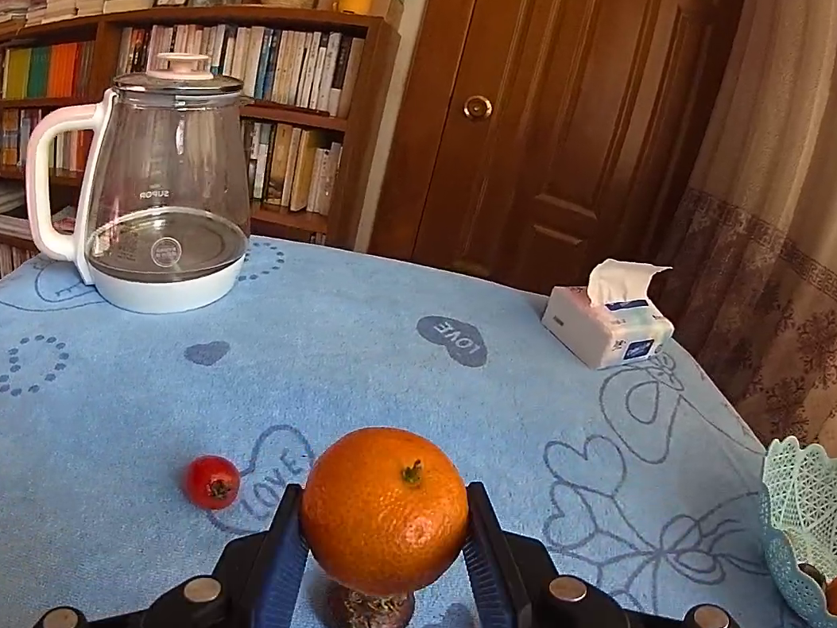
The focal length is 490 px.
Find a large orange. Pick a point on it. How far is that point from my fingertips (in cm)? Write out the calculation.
Where the fingertips would meet: pixel (383, 498), depth ≈ 13.1 cm
Large orange: pixel (385, 510), depth ≈ 9.5 cm
Ahead = object depth − fingertip depth = 9.5 − 13.1 = -3.6 cm
Right of the fingertips ≈ 0.0 cm
Down from the fingertips ≈ -0.7 cm
Straight-line distance = √(ahead² + right² + down²) = √((-3.6)² + 0.0² + (-0.7)²) = 3.7 cm
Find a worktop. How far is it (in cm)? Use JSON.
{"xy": [373, 339], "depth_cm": 40.9}
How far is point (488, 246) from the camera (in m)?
1.35
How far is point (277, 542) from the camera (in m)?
0.09
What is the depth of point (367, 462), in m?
0.10
